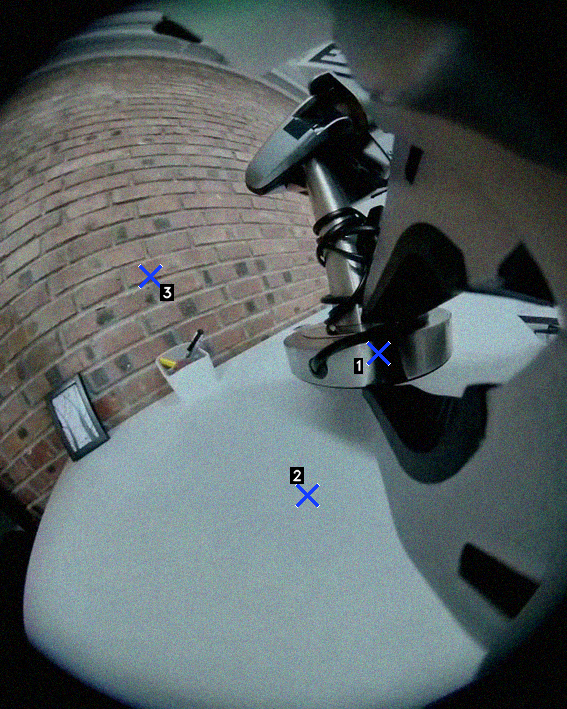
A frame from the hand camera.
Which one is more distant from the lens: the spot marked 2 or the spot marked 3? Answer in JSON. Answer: {"estimate": "spot marked 3"}
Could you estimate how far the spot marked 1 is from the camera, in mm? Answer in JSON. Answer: {"estimate_mm": 86}
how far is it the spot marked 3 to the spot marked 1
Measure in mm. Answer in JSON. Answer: {"estimate_mm": 465}
